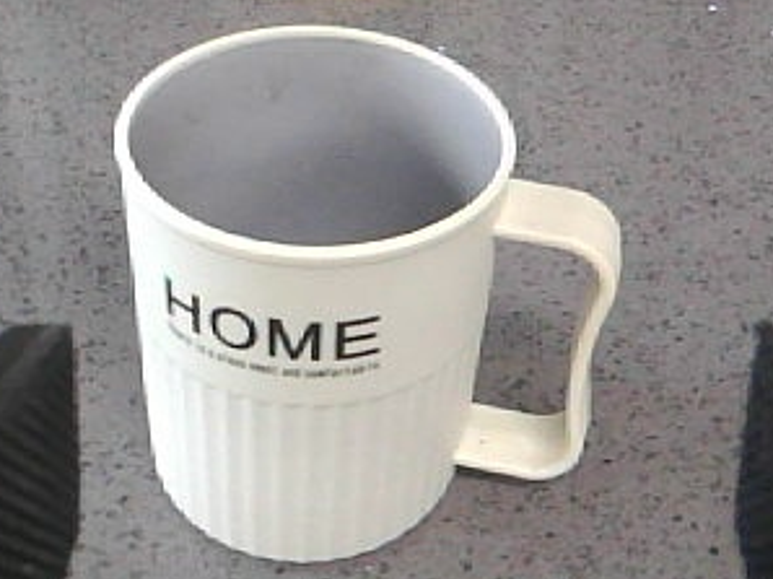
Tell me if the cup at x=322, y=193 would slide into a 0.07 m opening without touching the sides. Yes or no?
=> No
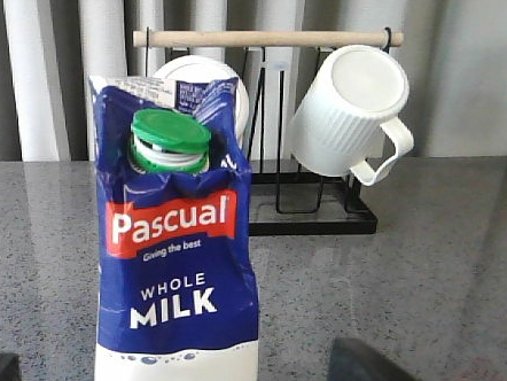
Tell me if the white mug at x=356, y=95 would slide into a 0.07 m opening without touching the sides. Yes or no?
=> No
